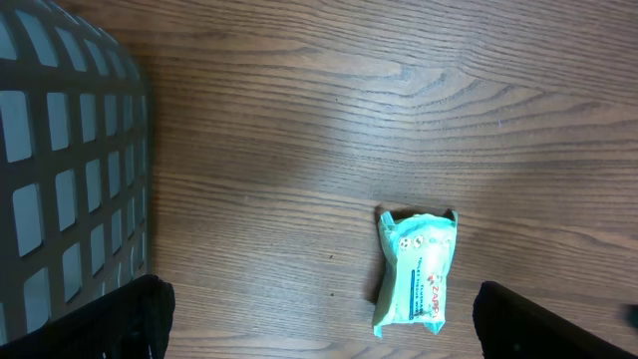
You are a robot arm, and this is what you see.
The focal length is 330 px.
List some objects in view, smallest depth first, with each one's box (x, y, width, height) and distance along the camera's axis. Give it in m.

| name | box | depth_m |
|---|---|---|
| gray plastic basket | [0, 0, 151, 344] | 0.151 |
| light blue snack packet | [373, 211, 85, 126] | 0.289 |

